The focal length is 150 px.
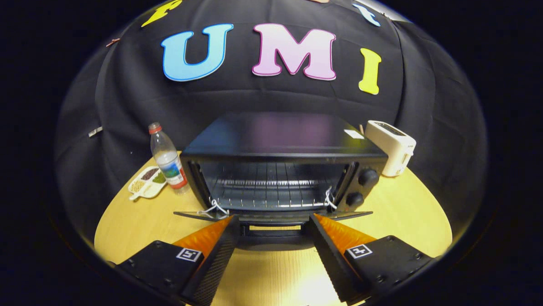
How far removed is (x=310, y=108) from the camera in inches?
23.76

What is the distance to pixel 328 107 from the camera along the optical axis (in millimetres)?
610

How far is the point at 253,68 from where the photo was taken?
0.491 meters

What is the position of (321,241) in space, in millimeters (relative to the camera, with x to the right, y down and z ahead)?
(39, 80, 93)

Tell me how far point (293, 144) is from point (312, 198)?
5.82 inches

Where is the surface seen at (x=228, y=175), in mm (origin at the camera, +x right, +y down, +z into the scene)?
(-98, 59, 328)

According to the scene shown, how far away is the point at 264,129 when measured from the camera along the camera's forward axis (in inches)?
10.07

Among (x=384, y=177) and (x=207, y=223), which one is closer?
(x=207, y=223)

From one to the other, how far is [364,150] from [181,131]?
2.247 feet

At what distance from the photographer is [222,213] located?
249mm

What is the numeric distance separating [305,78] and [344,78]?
0.199 m

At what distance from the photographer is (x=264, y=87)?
54.0 cm

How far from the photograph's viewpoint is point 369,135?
492 mm

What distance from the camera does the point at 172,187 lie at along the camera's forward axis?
12.19 inches

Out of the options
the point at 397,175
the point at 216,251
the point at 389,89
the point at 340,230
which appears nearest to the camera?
the point at 216,251

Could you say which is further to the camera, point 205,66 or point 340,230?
point 205,66

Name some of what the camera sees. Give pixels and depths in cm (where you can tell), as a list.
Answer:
- lowered oven door (274, 216)
- toaster oven (284, 168)
- small white divided dish (147, 182): 34.2 cm
- upright clear plastic water bottle (167, 159)
- white slot toaster (393, 148): 36.8 cm

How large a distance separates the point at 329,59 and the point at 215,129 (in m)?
0.595
